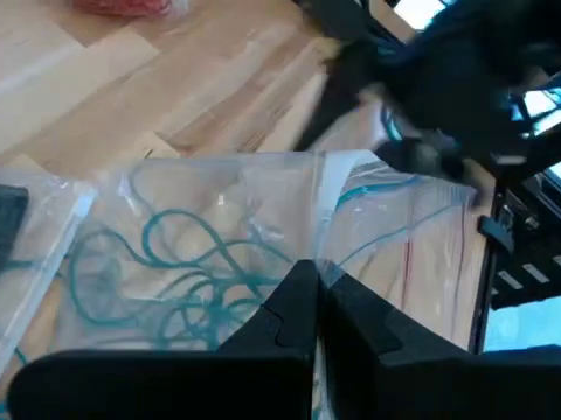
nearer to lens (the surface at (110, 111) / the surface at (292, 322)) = The surface at (292, 322)
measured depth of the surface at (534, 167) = 0.50 m
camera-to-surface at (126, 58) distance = 0.33 m
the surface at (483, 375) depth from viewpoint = 0.03 m
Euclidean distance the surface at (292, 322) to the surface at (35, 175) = 0.25 m
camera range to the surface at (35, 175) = 0.25 m
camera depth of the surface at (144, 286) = 0.26 m
